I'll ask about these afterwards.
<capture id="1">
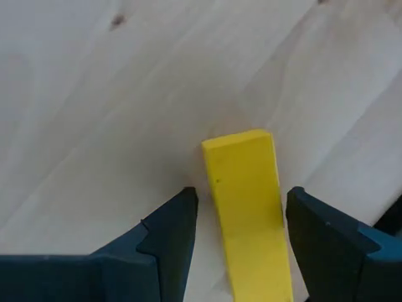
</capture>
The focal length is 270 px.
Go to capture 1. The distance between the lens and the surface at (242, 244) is 4.2 inches.
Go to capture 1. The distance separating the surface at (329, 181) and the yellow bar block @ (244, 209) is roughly 2.2 inches.
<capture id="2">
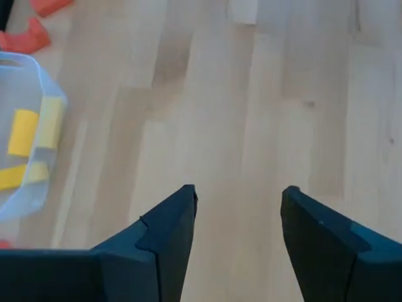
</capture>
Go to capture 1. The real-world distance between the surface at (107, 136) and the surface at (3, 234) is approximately 2.3 inches.
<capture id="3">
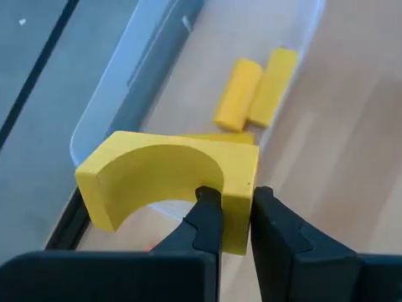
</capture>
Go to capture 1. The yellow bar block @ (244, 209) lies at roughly 4.0 inches from the camera.
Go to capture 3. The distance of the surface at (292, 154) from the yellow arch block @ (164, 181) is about 6.7 inches.
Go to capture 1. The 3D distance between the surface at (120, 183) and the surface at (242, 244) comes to 2.2 inches.
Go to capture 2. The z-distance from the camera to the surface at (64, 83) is 16.2 inches.
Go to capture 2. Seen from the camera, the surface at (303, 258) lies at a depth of 3.2 inches.
